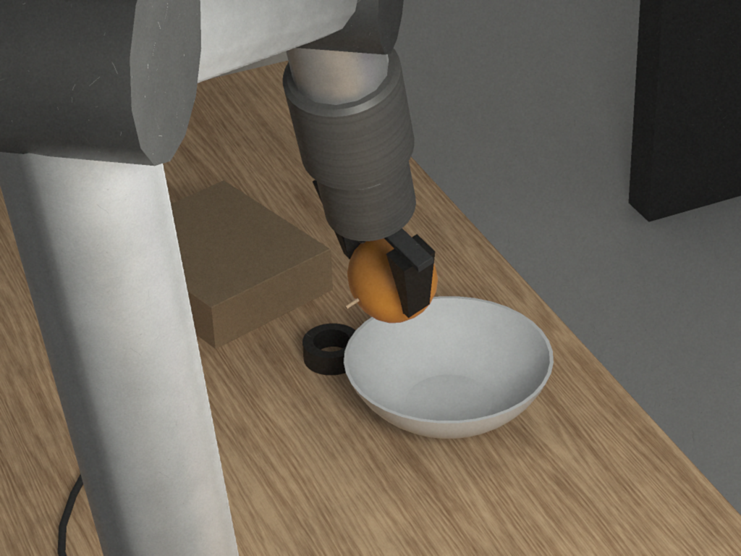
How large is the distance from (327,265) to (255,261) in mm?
68

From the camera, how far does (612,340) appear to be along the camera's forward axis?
9.604 feet

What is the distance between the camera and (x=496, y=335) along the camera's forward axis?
1.597m

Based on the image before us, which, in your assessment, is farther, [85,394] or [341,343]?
[341,343]

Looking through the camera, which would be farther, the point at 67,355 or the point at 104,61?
the point at 67,355

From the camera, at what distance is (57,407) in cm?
158.1

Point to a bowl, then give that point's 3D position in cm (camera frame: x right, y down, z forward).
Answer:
(450, 367), at (6.9, 7.7, 160.1)

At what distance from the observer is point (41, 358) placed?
64.48 inches

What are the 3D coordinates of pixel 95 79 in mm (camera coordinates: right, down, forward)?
(-88, -64, 597)

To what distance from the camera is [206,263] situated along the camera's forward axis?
1.670m

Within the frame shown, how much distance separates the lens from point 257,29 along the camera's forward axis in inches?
31.80

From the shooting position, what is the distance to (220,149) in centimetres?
192.4

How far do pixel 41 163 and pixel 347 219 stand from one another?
0.564 m

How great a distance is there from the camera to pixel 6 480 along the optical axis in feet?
4.936

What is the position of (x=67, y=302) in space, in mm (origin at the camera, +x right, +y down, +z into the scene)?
(-112, 9, 685)

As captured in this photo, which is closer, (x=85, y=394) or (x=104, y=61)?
(x=104, y=61)

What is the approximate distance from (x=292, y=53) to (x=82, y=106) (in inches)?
19.66

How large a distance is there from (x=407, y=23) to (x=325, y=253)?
2.223m
